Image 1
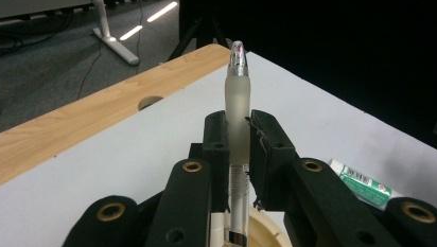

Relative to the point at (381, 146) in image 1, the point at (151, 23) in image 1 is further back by 1503mm.
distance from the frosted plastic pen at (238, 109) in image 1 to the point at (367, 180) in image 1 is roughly 257mm
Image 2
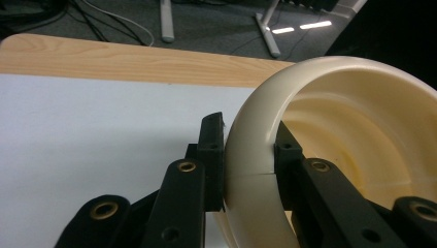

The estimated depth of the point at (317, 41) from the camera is 1895mm.
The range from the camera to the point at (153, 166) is 227mm.
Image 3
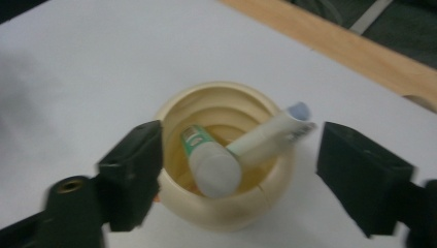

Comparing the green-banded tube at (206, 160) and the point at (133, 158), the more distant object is the green-banded tube at (206, 160).
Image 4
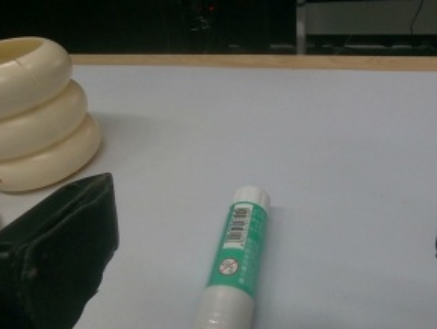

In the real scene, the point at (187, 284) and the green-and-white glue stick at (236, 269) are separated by 41mm, point to point.
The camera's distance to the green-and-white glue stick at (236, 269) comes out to 160mm.
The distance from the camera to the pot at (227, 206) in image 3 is 122mm.
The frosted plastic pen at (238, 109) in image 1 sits 94mm from the camera.
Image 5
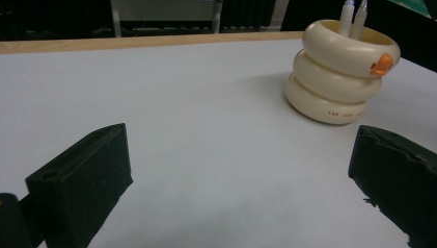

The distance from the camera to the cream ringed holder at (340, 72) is 234mm.
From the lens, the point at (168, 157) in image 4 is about 290mm away.
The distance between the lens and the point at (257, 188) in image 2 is 75mm.
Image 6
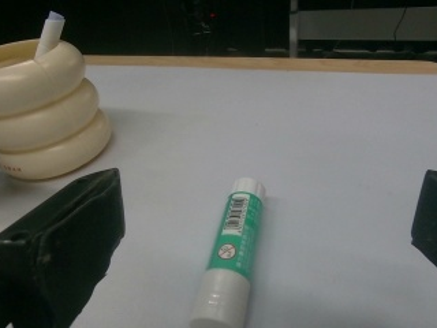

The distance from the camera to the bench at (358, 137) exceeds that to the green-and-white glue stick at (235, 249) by 99mm.
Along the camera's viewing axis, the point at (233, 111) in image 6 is 326mm out.
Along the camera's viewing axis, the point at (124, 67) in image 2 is 316mm out.
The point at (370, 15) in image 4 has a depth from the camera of 1466mm.
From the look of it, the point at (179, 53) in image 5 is 372mm from the camera.
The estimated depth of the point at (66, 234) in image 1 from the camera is 209mm.
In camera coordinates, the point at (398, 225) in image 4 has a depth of 193mm.
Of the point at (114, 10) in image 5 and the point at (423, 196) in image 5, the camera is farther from the point at (114, 10) in image 5.
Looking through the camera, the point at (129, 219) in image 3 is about 68mm away.
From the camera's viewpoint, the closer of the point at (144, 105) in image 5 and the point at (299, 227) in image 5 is the point at (299, 227) in image 5.
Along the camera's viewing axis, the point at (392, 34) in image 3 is 1214mm out.
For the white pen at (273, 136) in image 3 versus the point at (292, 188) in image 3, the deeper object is the point at (292, 188) in image 3.
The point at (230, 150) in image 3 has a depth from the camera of 153mm.
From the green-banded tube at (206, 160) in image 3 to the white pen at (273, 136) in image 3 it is 42mm.
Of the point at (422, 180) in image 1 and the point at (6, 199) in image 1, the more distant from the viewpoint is the point at (422, 180) in image 1.
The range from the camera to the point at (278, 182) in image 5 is 200mm.
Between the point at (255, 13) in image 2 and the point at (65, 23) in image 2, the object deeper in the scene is the point at (255, 13) in image 2.
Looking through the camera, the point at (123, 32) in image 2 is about 1273mm away.
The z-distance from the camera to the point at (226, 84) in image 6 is 384mm.
